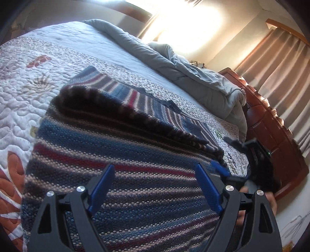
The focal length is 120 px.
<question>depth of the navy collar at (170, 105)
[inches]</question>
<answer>16.8in</answer>
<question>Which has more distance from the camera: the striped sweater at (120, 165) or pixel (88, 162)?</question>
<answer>the striped sweater at (120, 165)</answer>
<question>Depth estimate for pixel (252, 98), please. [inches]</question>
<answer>37.8in</answer>
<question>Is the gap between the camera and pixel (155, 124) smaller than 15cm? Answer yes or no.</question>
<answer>no</answer>
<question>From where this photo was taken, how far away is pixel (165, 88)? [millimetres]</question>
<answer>564mm</answer>
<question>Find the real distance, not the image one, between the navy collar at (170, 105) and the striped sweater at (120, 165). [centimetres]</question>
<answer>32.9cm</answer>
